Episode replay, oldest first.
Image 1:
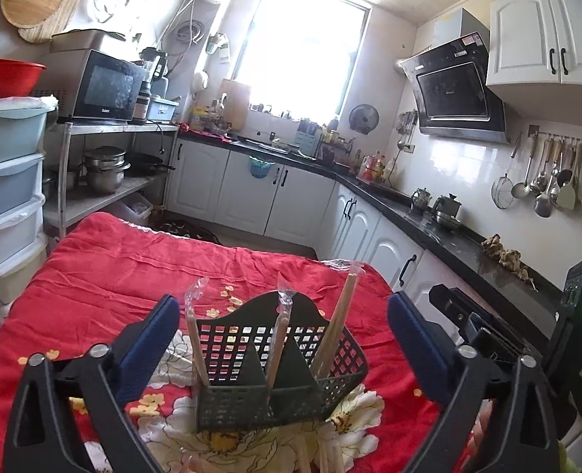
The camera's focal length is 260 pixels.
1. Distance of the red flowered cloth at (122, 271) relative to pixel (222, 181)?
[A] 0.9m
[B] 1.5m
B
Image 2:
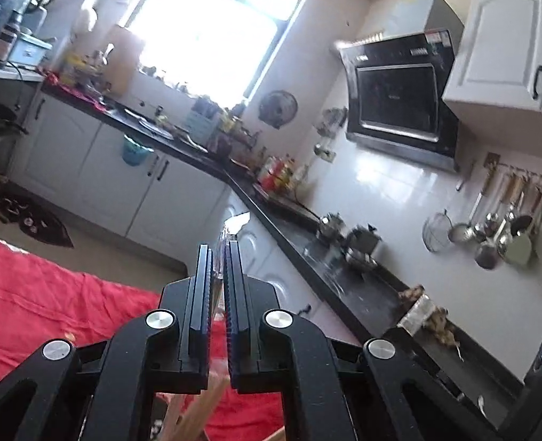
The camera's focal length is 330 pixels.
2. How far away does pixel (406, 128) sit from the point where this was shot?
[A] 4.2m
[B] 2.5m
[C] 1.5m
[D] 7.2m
C
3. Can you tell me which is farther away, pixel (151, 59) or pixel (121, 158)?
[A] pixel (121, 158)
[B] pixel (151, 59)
B
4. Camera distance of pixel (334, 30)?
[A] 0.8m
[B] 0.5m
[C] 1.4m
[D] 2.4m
D
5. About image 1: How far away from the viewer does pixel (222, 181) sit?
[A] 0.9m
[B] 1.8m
B
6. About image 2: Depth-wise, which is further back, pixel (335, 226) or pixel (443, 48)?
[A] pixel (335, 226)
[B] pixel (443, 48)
A
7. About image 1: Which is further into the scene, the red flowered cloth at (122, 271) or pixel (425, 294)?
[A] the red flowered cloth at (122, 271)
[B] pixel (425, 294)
B
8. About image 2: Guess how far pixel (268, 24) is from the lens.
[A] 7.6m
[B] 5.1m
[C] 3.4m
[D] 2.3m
D
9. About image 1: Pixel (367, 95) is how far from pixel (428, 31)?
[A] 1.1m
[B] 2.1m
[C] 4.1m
A
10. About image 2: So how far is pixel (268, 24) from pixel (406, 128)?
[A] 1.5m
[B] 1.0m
A
